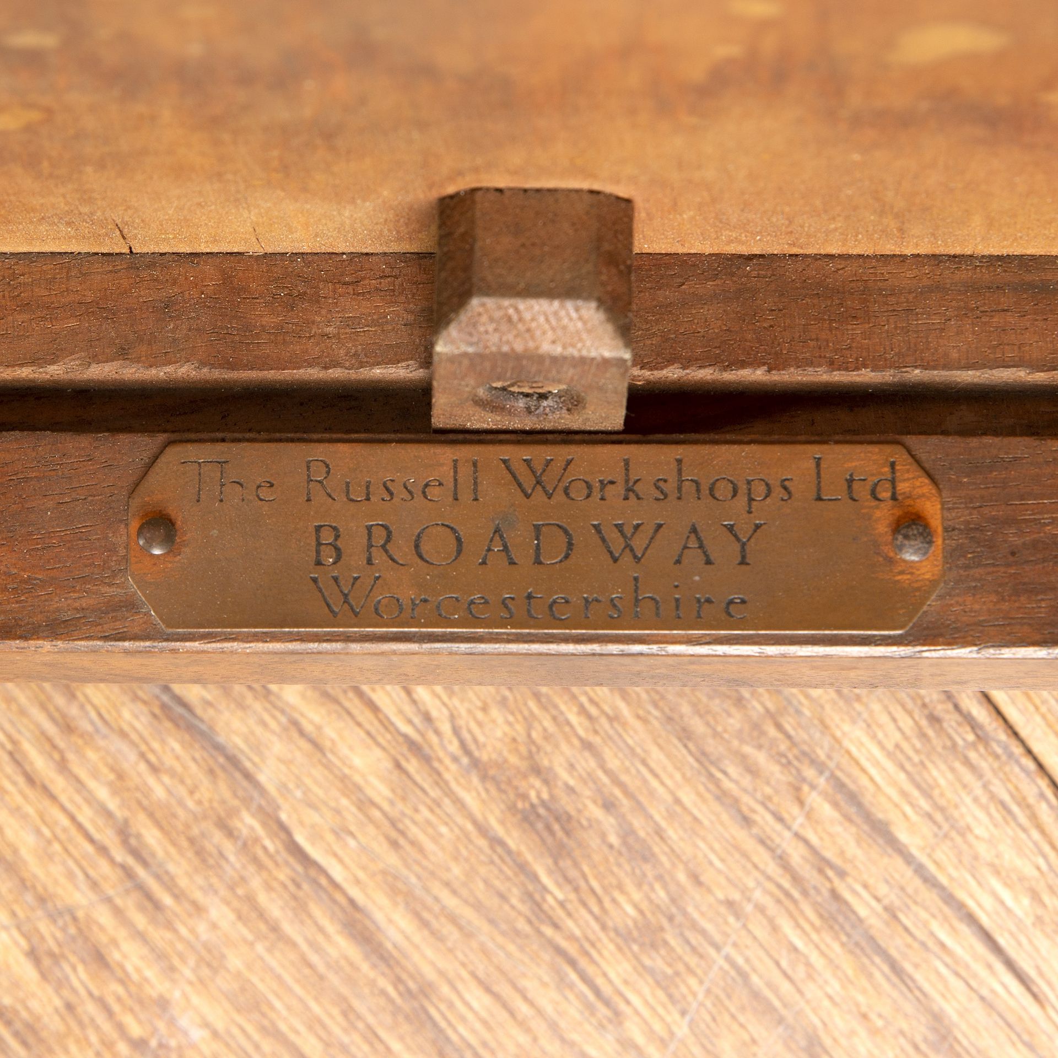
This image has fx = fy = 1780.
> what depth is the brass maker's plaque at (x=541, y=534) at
~5.5 inches
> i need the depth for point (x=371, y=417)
~5.7 inches
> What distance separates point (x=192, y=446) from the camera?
~5.6 inches
